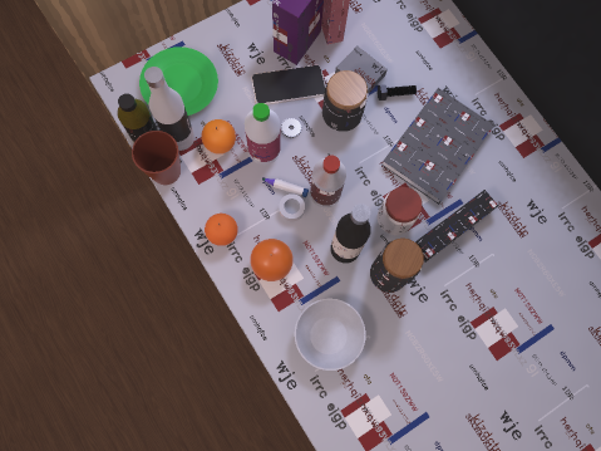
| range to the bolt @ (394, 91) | 115 cm |
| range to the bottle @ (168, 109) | 98 cm |
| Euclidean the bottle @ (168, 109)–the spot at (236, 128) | 19 cm |
